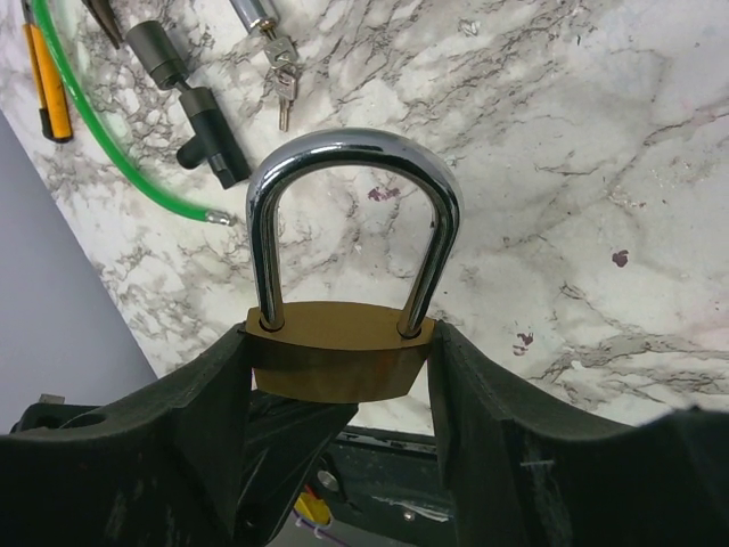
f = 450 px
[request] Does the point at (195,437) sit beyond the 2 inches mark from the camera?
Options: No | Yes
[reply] Yes
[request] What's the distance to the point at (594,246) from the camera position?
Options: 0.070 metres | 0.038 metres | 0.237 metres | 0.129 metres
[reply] 0.237 metres
